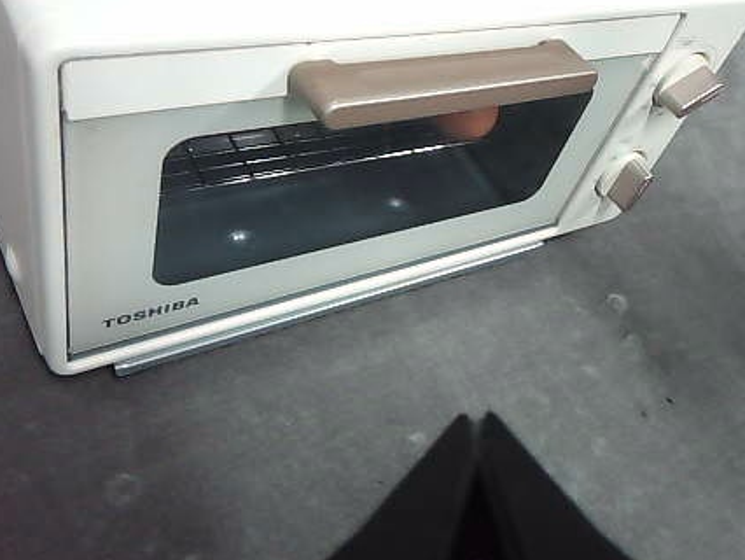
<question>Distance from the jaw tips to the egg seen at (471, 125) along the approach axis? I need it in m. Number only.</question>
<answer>0.300</answer>
